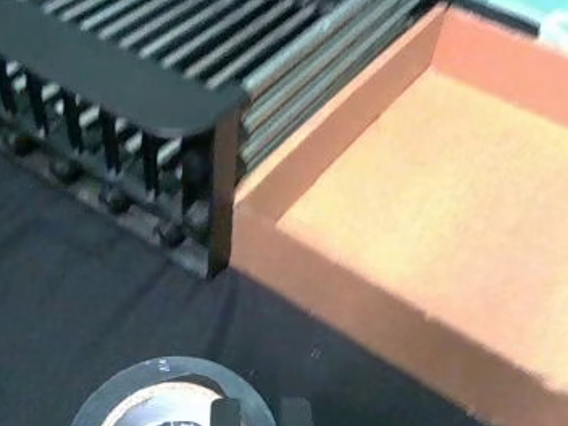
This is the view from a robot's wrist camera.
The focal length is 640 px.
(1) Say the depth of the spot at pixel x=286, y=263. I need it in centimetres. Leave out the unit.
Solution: 25.0
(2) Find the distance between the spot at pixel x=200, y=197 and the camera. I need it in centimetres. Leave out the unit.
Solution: 24.4
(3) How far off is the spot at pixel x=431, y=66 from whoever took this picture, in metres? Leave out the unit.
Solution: 0.391
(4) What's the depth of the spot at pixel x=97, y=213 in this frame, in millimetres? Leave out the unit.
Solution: 285
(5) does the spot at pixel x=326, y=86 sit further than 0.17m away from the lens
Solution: yes
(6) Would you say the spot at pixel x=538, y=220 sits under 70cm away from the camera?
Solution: yes
